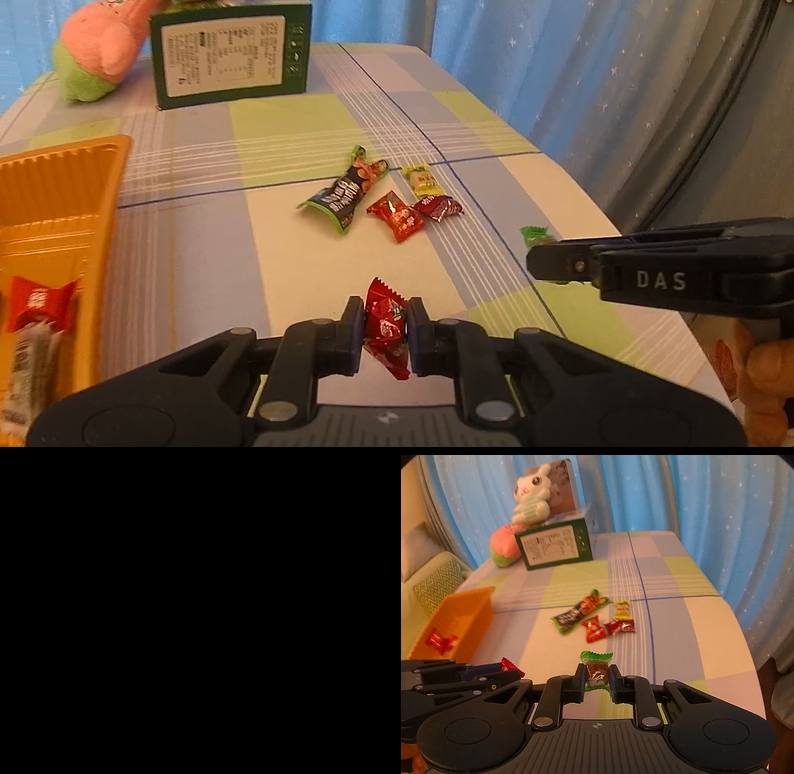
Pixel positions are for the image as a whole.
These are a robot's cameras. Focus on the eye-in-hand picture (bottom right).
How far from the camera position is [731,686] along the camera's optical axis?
20.1 cm

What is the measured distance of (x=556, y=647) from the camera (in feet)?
1.003

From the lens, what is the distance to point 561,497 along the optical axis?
464 mm

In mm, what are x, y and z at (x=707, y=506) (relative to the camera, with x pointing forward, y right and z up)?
(503, 428, 459)

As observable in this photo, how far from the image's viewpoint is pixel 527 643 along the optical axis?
32.1 cm

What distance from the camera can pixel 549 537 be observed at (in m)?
0.439

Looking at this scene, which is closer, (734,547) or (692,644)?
(692,644)

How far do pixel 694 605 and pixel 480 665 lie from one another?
1.167 ft

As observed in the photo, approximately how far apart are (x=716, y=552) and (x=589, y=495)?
555 mm

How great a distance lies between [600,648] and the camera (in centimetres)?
29.1

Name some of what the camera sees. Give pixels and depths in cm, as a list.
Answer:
- orange basket [462, 615]: 41.8 cm
- green-wrapped candy [596, 668]: 13.9 cm
- worktop [671, 627]: 29.3 cm

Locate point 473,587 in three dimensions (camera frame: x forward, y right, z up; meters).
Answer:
(0.531, -0.436, 0.132)

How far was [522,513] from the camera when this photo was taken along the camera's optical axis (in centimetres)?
40.8

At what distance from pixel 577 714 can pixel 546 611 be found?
0.226m

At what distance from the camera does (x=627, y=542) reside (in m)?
0.543

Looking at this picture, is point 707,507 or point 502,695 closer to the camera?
point 502,695

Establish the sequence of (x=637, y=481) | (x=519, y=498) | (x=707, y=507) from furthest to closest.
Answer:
1. (x=637, y=481)
2. (x=707, y=507)
3. (x=519, y=498)

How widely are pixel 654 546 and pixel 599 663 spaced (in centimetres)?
48.3
